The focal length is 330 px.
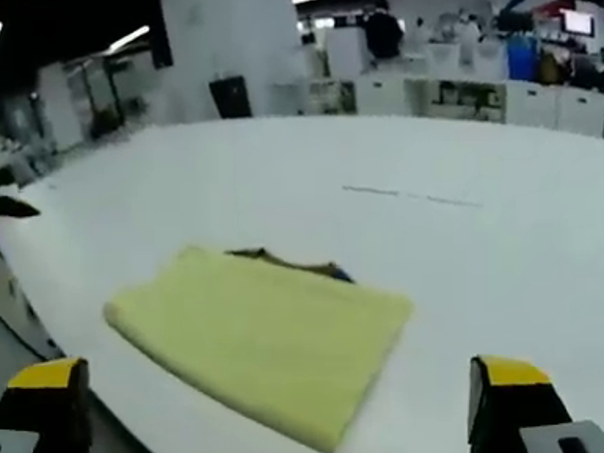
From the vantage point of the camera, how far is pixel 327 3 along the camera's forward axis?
6.107 meters

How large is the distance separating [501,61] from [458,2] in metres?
5.420

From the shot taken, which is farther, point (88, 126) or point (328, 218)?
point (88, 126)

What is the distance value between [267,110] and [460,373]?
3.135 m

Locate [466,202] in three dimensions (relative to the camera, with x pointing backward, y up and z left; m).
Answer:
(-0.557, 0.041, -0.302)

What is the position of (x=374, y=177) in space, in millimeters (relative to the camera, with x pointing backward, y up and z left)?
(-705, 104, -157)

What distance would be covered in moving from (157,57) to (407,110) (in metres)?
2.837

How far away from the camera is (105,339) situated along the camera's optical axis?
381mm

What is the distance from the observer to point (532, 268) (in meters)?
0.378

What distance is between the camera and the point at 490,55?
1.897 metres

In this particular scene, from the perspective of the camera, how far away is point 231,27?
2656 mm

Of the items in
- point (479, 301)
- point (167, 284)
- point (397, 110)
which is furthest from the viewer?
point (397, 110)

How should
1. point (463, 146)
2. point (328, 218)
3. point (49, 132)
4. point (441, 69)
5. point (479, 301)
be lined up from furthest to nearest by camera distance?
1. point (49, 132)
2. point (441, 69)
3. point (463, 146)
4. point (328, 218)
5. point (479, 301)

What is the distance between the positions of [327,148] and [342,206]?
367 mm

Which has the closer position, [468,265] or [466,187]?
[468,265]

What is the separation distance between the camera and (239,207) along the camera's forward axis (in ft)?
2.236

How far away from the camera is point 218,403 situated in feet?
0.960

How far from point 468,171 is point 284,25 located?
320.6cm

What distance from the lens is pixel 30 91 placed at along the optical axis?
14.647ft

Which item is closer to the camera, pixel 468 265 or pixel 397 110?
pixel 468 265

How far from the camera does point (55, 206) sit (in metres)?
0.937

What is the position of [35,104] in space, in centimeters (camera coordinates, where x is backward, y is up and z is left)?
(-461.5, 237.6, 514.9)

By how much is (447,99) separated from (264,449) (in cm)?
507.3
